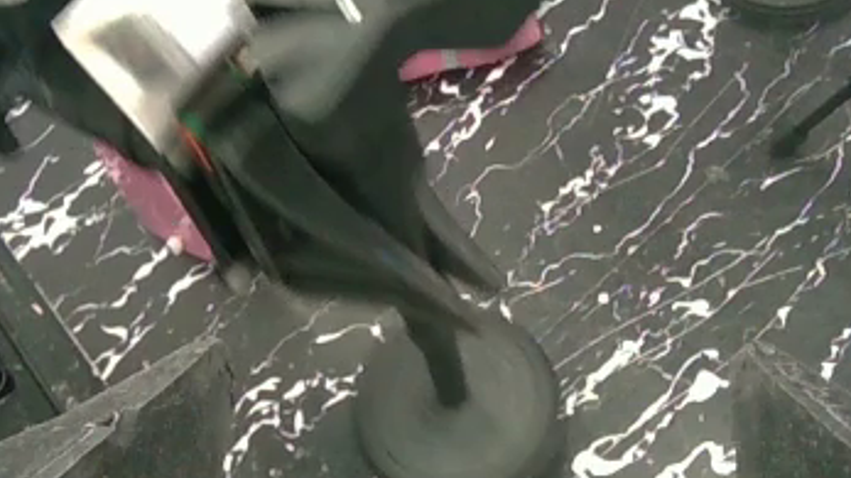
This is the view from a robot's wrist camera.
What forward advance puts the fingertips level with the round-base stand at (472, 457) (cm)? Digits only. 15.1
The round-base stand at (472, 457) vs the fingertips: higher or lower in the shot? lower
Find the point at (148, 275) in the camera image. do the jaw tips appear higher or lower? lower
